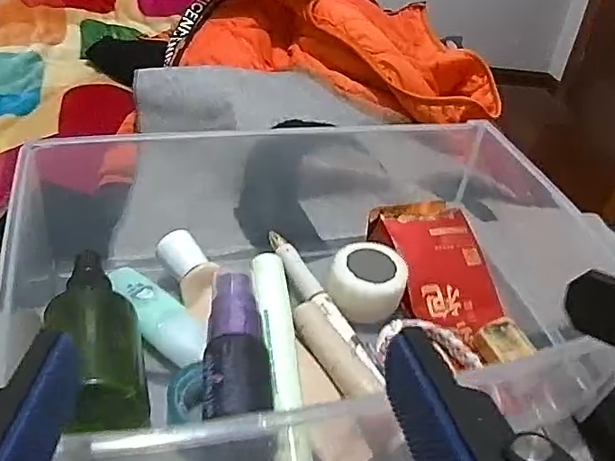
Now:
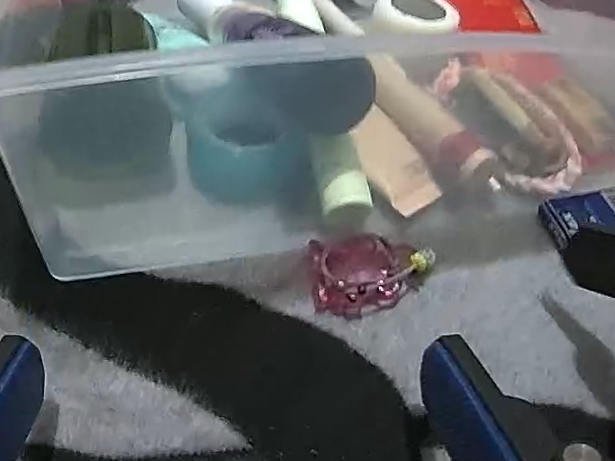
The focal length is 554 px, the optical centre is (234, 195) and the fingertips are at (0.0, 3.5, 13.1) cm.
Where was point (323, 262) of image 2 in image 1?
out of view
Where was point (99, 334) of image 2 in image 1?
out of view
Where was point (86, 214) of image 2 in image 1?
out of view
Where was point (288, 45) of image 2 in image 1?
[247, 423]
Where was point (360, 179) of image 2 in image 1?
[306, 455]
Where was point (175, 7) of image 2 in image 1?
[152, 253]
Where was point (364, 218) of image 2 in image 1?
out of view
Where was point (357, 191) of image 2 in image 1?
out of view
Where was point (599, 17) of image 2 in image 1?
[542, 254]
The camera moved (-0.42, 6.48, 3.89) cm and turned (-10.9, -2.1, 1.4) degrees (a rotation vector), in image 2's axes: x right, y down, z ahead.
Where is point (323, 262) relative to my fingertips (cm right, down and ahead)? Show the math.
In image 1: out of view, so can't triangulate
Estimated depth ≈ 15.5 cm
Right of the camera = (x − centre x) × depth / focal length = (323 − 234) × 15.5 / 554 = 2.5 cm
Down from the camera = (y − centre y) × depth / focal length = (262 − 195) × 15.5 / 554 = 1.9 cm
Offset = (right, down, depth) − fingertips = (2.5, 1.9, 15.5) − (0.0, 3.5, 13.1) = (2.5, -1.6, 2.4) cm
Would closing now pinch that exact spot? no
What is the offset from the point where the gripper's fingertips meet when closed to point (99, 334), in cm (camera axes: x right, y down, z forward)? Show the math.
In image 1: out of view, so can't triangulate
Estimated depth ≈ 14.1 cm
Right of the camera ≈ -3.6 cm
Down from the camera ≈ 3.7 cm
Offset = (right, down, depth) − fingertips = (-3.6, 3.7, 14.1) − (0.0, 3.5, 13.1) = (-3.6, 0.2, 1.0) cm
Would closing now pinch that exact spot? maybe
